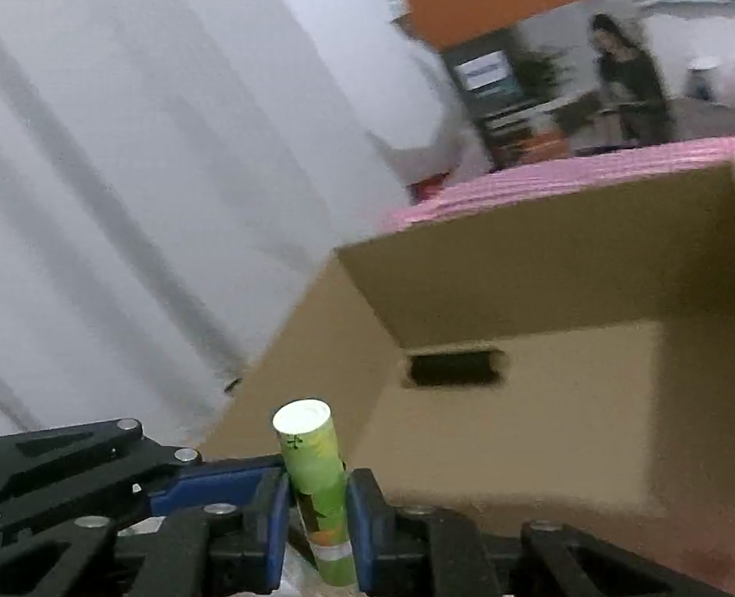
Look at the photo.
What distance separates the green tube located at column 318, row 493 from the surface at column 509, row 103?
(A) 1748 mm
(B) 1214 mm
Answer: B
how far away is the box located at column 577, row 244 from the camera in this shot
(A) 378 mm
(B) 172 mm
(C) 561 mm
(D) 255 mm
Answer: A
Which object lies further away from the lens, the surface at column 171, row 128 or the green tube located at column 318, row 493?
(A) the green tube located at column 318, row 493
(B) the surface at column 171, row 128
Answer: B
